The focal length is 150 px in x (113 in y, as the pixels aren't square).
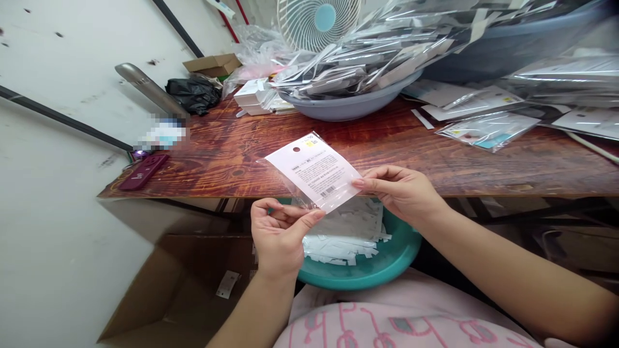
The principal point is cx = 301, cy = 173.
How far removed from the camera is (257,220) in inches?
7.82

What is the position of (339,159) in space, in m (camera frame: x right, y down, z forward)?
(0.053, -0.027, 0.213)

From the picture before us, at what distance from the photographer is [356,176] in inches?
8.47

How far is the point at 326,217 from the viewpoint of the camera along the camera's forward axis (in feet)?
1.256

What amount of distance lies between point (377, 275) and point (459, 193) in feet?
0.689

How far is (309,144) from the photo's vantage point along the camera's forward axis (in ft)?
0.701

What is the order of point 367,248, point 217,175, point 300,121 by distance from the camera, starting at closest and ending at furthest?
point 367,248 < point 217,175 < point 300,121

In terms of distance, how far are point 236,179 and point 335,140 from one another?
0.895ft

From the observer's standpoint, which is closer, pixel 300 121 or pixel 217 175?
pixel 217 175

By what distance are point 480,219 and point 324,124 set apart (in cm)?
85.8

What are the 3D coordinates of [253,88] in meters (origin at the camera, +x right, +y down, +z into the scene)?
(-0.160, -0.370, 0.496)

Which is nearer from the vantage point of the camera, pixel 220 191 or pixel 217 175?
pixel 220 191

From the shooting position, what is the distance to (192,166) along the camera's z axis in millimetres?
446

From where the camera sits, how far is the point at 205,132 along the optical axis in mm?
561

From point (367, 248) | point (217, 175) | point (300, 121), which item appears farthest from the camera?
point (300, 121)

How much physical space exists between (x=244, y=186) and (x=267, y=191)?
0.063 meters

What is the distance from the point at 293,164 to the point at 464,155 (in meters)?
0.320

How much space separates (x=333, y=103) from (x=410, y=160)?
21.4cm

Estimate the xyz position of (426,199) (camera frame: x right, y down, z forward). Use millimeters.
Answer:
(145, 39, 177)

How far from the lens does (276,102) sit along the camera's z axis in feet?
1.767

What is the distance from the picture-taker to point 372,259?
301mm

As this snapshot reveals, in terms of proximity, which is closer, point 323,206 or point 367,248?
point 323,206

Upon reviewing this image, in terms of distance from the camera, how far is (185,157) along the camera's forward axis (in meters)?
0.484
